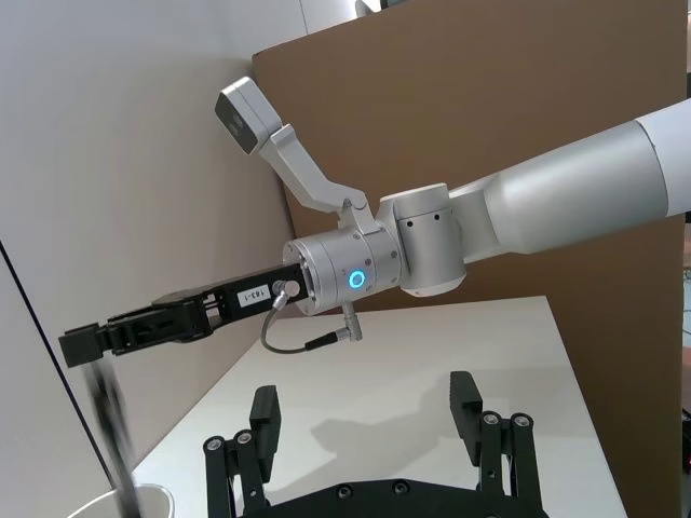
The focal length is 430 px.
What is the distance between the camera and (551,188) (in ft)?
1.04

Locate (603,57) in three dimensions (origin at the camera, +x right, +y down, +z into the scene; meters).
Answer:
(0.385, -0.292, 0.632)

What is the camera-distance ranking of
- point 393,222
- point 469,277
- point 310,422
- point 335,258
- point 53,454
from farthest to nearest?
point 469,277
point 310,422
point 53,454
point 393,222
point 335,258

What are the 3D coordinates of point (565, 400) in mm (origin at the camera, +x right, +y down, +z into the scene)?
(249, 170, 481)

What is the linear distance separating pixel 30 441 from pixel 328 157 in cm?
62.6

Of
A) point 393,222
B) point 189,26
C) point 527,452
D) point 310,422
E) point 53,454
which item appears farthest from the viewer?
point 189,26

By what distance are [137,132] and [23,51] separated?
0.15 m

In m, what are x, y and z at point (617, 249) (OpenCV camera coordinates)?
(0.454, -0.004, 0.708)

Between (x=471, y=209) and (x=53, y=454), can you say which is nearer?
(x=471, y=209)

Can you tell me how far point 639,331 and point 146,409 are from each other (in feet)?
2.60

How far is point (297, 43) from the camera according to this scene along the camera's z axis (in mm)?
786

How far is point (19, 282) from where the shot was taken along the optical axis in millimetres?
417

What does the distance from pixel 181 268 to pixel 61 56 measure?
0.30 metres

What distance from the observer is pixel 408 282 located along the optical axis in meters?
0.34

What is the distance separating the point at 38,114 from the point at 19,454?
13.53 inches

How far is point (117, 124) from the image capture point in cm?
54.5

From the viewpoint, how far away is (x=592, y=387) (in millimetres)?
793

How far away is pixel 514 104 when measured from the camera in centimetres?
69.3

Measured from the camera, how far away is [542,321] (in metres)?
0.66

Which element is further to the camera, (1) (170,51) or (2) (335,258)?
(1) (170,51)

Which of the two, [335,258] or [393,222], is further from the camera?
[393,222]

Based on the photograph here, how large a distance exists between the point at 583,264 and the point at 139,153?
727mm

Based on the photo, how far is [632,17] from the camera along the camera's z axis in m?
0.60
